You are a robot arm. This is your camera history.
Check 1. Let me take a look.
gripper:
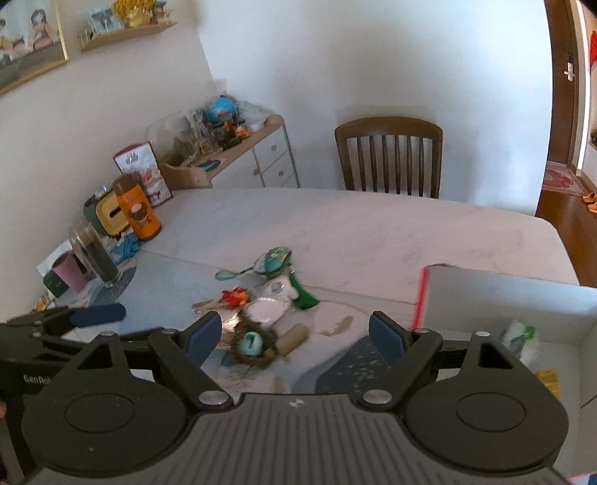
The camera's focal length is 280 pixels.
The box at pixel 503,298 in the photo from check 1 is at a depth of 10.0 inches.
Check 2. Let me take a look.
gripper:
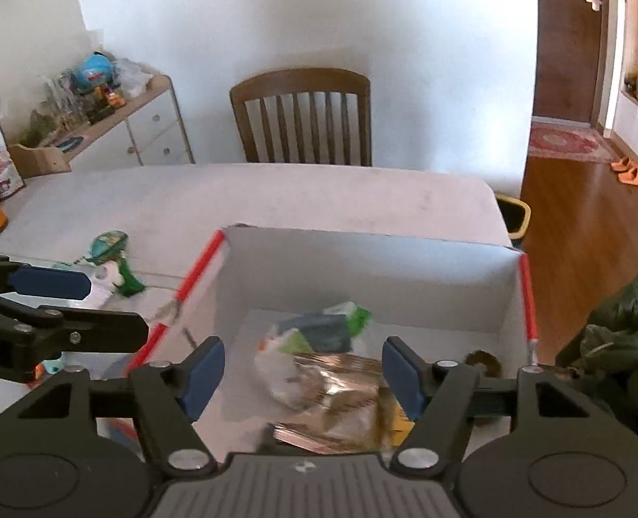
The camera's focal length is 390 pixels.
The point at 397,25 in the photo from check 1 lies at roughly 30.4 inches from the camera.
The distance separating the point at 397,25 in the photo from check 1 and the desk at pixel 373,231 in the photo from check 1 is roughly 36.1 inches.
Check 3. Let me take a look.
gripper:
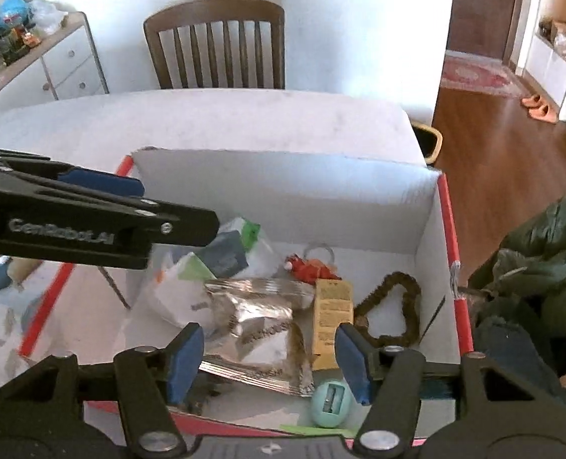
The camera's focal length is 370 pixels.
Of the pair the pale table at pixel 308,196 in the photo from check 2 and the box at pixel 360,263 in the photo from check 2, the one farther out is the pale table.
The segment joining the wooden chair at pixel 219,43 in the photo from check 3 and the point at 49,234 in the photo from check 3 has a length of 46.3 inches.
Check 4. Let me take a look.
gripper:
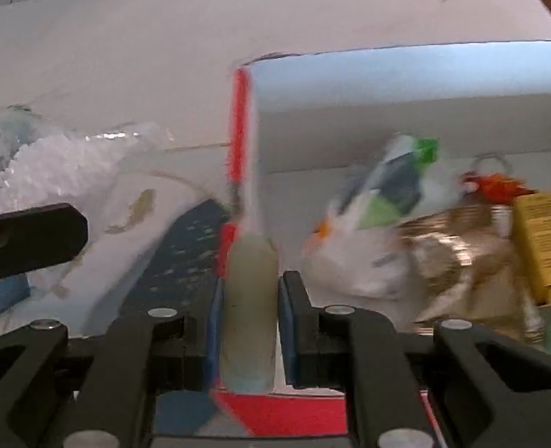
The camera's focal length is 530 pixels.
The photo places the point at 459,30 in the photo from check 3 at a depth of 89.9 inches.
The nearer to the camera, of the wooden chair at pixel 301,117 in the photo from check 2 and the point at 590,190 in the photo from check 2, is the wooden chair at pixel 301,117 in the photo from check 2.
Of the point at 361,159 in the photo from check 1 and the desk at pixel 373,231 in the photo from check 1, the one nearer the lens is the desk at pixel 373,231 in the photo from check 1.
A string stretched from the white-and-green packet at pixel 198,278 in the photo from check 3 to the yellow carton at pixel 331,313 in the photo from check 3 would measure 4.3 inches.
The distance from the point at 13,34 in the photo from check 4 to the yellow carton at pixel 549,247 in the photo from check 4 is 24.8 inches.
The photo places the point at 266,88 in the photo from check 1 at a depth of 46.5 inches.
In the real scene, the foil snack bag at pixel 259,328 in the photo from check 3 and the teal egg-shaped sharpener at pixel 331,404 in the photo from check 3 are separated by 3.1 inches, point to point.
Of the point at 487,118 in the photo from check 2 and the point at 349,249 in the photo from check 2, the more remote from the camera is the point at 487,118 in the photo from check 2.
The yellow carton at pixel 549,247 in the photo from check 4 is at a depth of 12.2 inches.
